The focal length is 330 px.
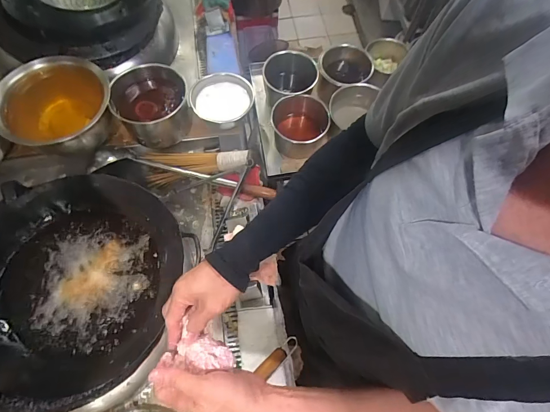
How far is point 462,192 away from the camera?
246mm

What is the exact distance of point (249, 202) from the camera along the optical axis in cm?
83.2

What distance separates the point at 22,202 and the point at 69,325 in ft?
0.931

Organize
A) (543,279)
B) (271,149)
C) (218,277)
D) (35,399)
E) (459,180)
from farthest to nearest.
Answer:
(271,149)
(35,399)
(218,277)
(459,180)
(543,279)

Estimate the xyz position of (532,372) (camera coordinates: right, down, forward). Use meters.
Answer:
(0.162, 0.105, 0.207)

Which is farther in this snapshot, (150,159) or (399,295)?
(150,159)

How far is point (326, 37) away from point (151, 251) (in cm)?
179.3

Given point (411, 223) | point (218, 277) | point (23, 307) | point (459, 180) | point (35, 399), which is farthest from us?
point (23, 307)

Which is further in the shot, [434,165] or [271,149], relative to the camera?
[271,149]

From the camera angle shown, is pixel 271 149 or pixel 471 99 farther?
pixel 271 149

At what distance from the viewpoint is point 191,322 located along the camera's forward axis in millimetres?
434

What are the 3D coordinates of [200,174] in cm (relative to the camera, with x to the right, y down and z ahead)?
(-19.3, -8.3, 85.3)

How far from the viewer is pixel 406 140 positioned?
308mm

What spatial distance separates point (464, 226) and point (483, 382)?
11.0cm

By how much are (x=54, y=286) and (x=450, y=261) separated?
0.761 metres

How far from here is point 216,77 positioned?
90.5 cm

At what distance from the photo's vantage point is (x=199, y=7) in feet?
3.354

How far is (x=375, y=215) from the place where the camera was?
33.3cm

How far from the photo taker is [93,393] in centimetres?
63.2

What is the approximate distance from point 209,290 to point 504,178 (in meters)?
0.339

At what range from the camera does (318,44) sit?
1.973 m

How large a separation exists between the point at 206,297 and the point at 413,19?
4.734ft

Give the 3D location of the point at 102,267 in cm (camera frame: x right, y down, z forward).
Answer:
(-37.7, 13.3, 71.7)
